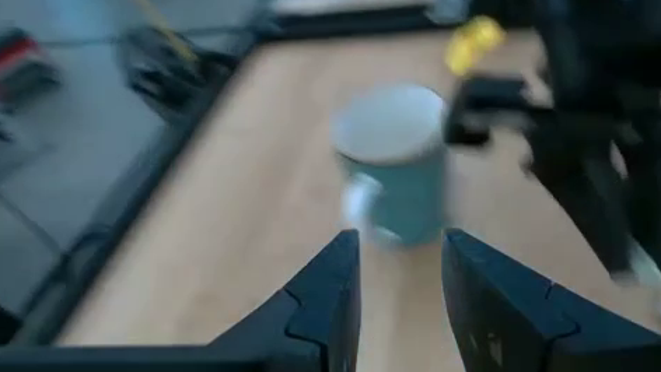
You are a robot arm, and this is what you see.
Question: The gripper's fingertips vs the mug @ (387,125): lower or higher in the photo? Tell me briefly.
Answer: In the photo, the gripper's fingertips appear lower than the mug @ (387,125).

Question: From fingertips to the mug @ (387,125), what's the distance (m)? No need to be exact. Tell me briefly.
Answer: Looks like 0.24 m.

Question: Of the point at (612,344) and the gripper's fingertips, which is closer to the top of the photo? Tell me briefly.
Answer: The gripper's fingertips are closer to the top edge than the point at (612,344).

